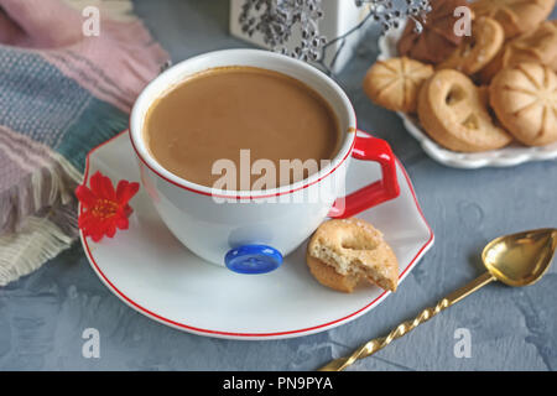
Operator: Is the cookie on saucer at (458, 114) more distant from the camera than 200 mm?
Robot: Yes.
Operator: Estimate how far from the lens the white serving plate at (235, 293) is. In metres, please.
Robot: 0.413 m.
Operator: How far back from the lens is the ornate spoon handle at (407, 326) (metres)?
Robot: 0.418 m.
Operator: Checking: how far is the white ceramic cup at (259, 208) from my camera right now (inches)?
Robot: 15.1 in.
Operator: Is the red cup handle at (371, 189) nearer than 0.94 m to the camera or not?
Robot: Yes.
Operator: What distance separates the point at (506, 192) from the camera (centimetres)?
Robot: 48.2 cm.
